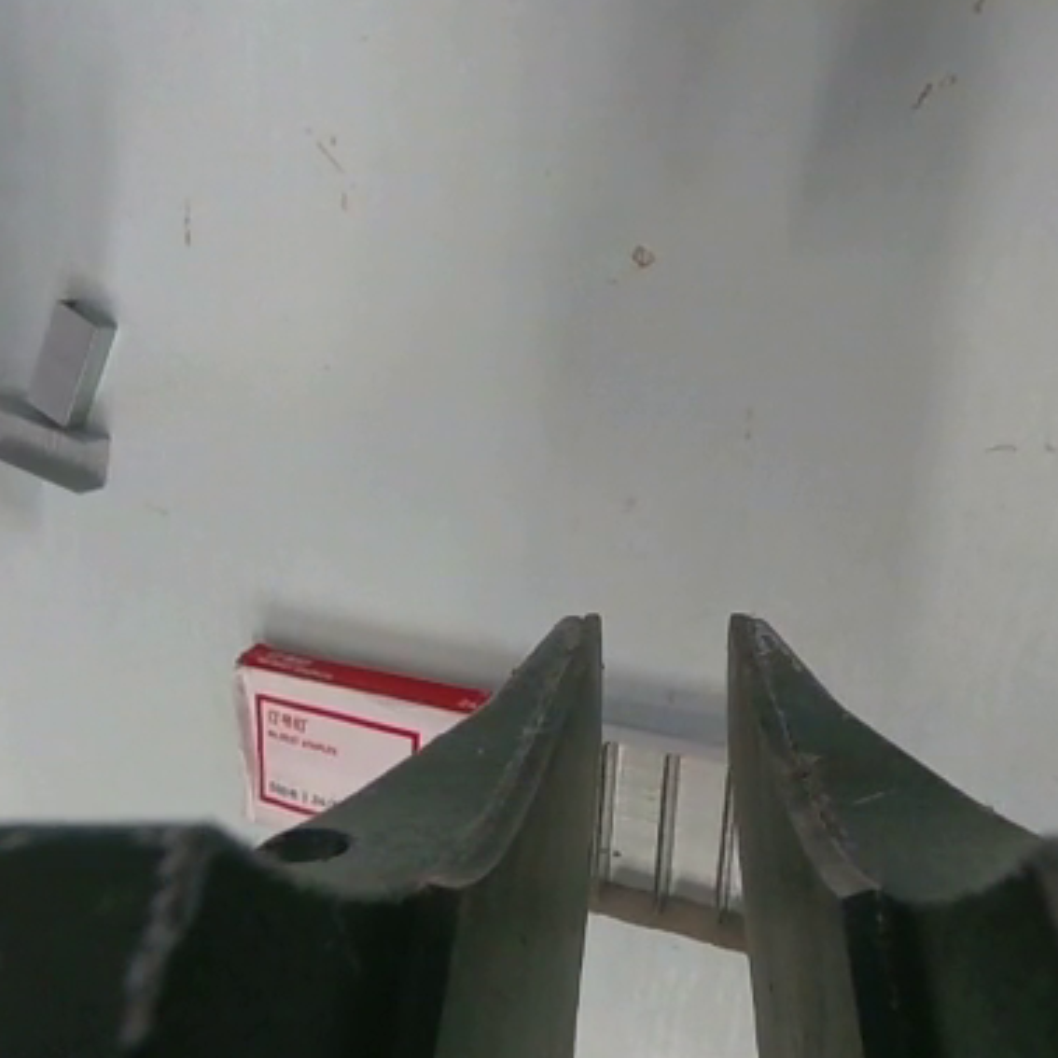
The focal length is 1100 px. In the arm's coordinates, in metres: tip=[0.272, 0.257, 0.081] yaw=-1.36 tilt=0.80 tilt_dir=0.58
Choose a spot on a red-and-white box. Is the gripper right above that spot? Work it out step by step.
Red-and-white box: pixel (326, 726)
Spot straight below the gripper: (780, 556)
Offset right in the image ≈ -0.099 m
Offset up in the image ≈ -0.042 m
Image right, in the arm's axes = (cos(yaw), sin(yaw)) = (cos(-1.36), sin(-1.36)) = (0.209, -0.978)
Image up, in the arm's axes = (-sin(yaw), cos(yaw)) = (0.978, 0.209)
Move = offset right × image right + offset up × image up = -0.099 × (0.209, -0.978) + (-0.042) × (0.978, 0.209) = (-0.062, 0.088) m
Target = tip + move = (0.272, 0.257) + (-0.062, 0.088) = (0.210, 0.345) m
Length of the move = √((-0.062)² + 0.088²) = 0.108 m
Lined up (within 0.02 m)? 0.108 ≥ 0.02, so no
